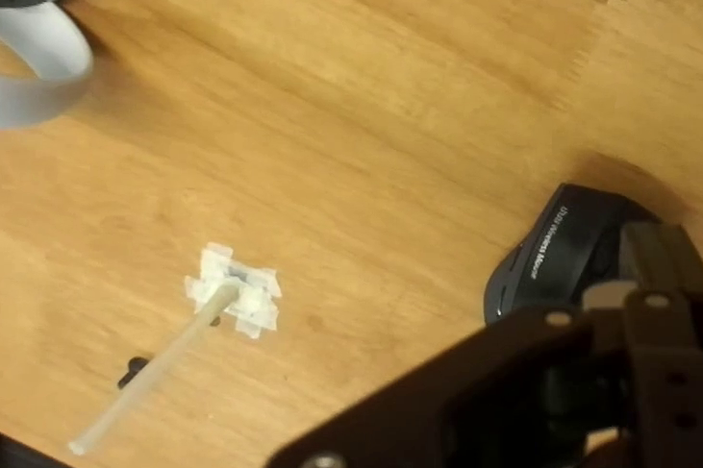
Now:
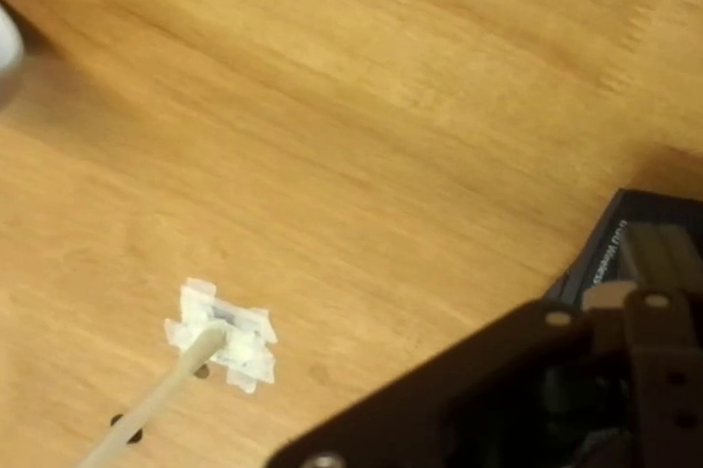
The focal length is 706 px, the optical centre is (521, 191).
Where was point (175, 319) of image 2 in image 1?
[194, 276]
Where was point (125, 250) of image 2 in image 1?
[156, 218]
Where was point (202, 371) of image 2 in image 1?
[215, 321]
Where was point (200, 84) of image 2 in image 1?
[233, 87]
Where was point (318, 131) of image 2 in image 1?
[329, 129]
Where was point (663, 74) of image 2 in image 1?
[596, 100]
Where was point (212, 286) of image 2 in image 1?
[228, 250]
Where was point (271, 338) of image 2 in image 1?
[277, 293]
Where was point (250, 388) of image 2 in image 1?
[255, 335]
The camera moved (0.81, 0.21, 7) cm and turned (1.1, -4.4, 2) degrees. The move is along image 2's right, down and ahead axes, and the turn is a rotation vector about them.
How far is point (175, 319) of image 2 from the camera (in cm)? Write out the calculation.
In image 1: (194, 276)
Lens distortion: small
With the camera's turn undone = (194, 276) rotated by (-1.1, 4.4, -2) degrees = (260, 297)
Shift in x = 260 - 175 = 85 px
Pixels from centre = 260 - 521 = -261 px
Depth = (focal length * move right - pixels from centre * move ahead) / shift = (706 * 0.81 - (-261) * 7) / 85 = (571.86 - (-1827)) / 85 = 2398.86 / 85 = 28.2 cm
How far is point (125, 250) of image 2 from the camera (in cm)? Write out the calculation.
In image 1: (156, 218)
Lens distortion: small
With the camera's turn undone = (156, 218) rotated by (-1.1, 4.4, -2) degrees = (223, 242)
Shift in x = 223 - 125 = 98 px
Pixels from centre = 223 - 521 = -298 px
Depth = (focal length * move right - pixels from centre * move ahead) / shift = (706 * 0.81 - (-298) * 7) / 98 = (571.86 - (-2086)) / 98 = 2657.86 / 98 = 27.1 cm
